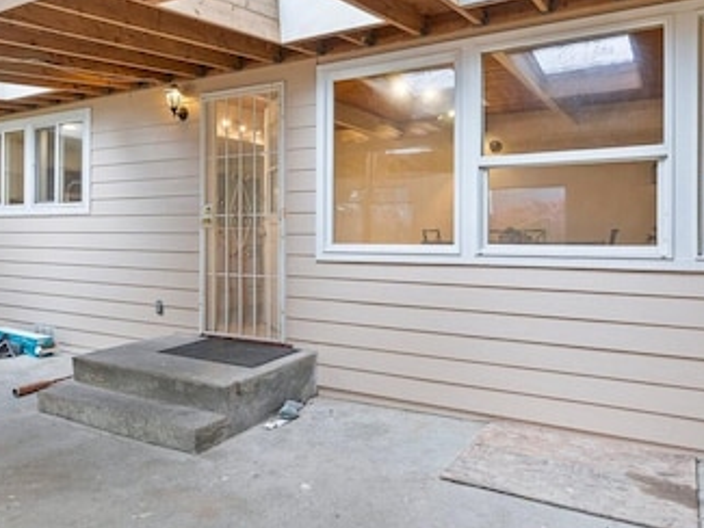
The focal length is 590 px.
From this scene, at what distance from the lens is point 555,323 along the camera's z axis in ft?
12.6

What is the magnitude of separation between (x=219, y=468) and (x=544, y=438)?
77.0 inches

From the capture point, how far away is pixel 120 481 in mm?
3136

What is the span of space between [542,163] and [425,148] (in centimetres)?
86

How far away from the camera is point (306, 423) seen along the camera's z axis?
407cm

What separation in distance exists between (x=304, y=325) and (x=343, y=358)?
1.37 feet

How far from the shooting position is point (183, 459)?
3421mm

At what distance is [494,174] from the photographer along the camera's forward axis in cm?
402

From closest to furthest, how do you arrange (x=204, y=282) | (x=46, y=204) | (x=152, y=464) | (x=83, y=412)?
1. (x=152, y=464)
2. (x=83, y=412)
3. (x=204, y=282)
4. (x=46, y=204)

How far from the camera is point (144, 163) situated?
5.59 m

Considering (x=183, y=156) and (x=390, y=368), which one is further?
(x=183, y=156)

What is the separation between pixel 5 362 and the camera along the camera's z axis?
228 inches

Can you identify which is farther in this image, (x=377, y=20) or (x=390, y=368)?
(x=390, y=368)

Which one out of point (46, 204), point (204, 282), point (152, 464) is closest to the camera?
point (152, 464)

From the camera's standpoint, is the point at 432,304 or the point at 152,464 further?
the point at 432,304

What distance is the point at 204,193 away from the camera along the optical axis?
5.22 metres

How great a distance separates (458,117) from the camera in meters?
4.07

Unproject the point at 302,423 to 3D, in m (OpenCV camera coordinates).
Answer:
(-0.35, 1.07, 4.06)

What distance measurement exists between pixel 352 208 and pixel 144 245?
226 cm

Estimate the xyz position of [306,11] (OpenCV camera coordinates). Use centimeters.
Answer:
(-32, -176, 401)

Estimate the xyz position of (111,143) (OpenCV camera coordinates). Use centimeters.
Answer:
(-246, -123, 583)

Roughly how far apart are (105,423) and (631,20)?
4116mm

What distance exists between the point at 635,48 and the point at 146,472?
3747 mm
